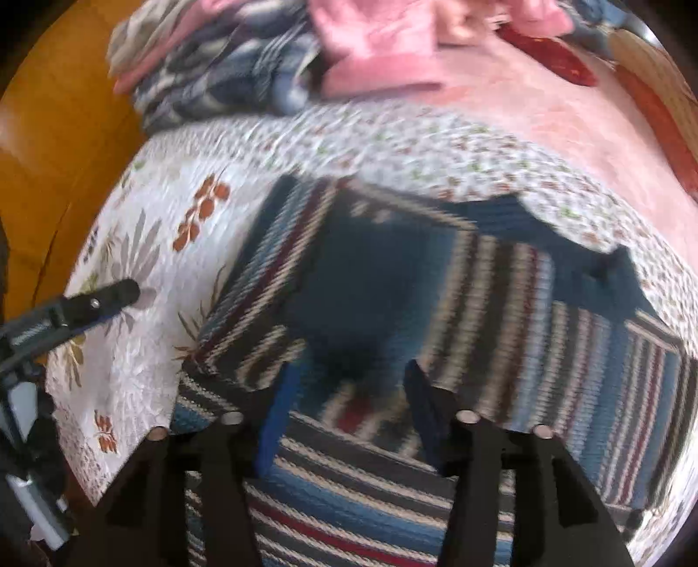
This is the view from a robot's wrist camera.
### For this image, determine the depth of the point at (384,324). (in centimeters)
17.1 centimeters

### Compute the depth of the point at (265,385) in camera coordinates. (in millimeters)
169 millimeters

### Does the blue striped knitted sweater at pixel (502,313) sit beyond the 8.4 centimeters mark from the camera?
Yes

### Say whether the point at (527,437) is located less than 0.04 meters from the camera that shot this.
No

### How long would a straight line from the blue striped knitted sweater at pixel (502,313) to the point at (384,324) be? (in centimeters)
8.0 centimeters

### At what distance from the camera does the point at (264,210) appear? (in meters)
0.220 meters

